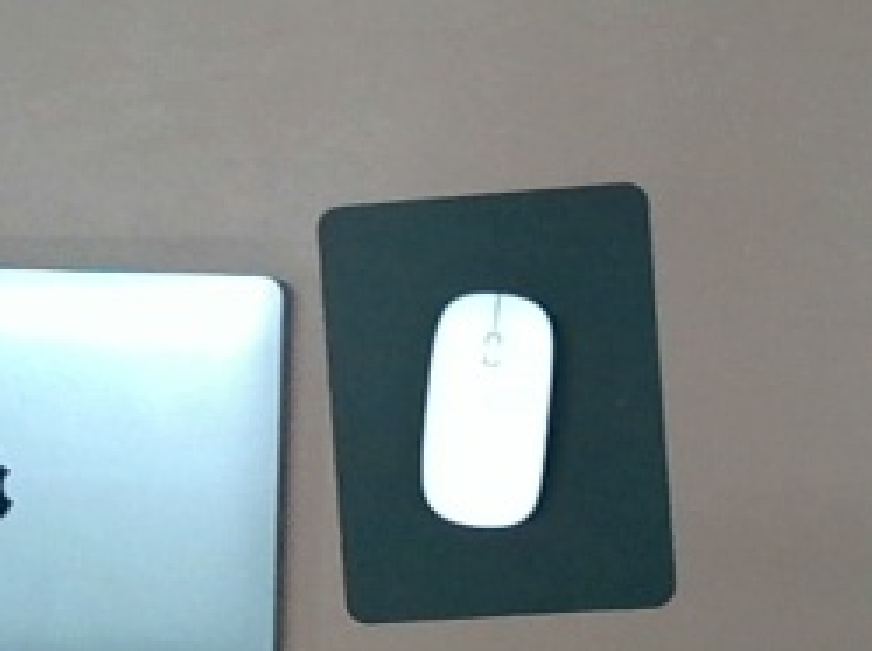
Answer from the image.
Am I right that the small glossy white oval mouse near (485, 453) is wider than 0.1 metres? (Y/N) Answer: N.
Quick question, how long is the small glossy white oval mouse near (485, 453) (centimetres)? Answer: My estimate is 11.4 centimetres.
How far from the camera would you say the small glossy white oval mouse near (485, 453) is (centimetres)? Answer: I'd say 64.7 centimetres.
